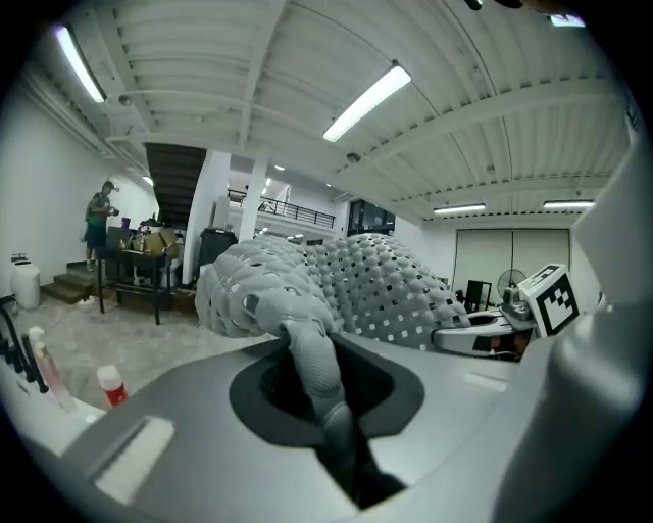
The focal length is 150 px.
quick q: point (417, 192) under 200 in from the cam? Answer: Yes.
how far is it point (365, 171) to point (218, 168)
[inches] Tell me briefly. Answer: A straight line from point (365, 171) to point (218, 168) would be 121.5 in long.
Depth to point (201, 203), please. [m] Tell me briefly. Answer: Along the camera's viewing axis, point (201, 203) is 2.150 m out.
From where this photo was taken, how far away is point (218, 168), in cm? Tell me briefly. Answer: The estimated depth of point (218, 168) from the camera is 261.6 cm.
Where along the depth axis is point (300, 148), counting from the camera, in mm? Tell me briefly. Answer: In this image, the depth of point (300, 148) is roughly 2342 mm.
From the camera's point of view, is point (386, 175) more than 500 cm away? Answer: No.
